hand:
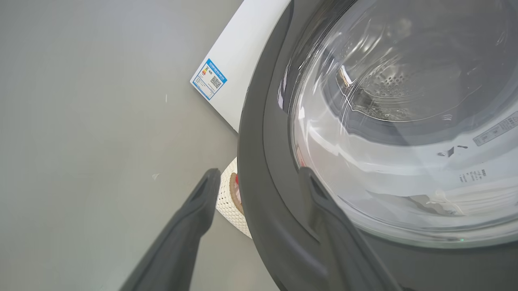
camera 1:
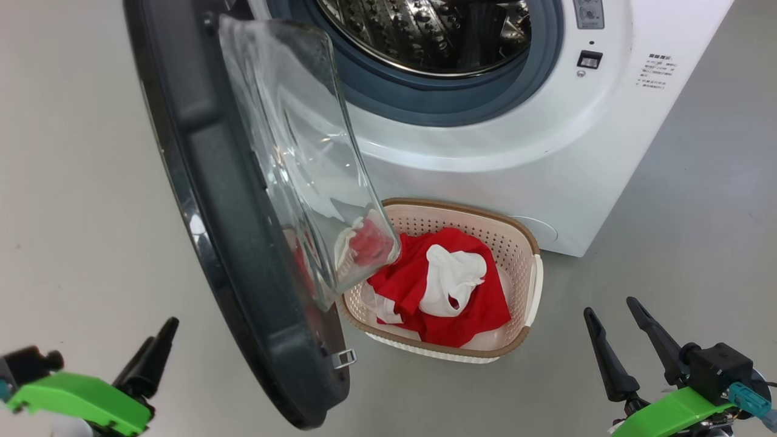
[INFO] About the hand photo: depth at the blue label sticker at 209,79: 54.4 cm.
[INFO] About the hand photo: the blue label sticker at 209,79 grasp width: 7.2 cm.
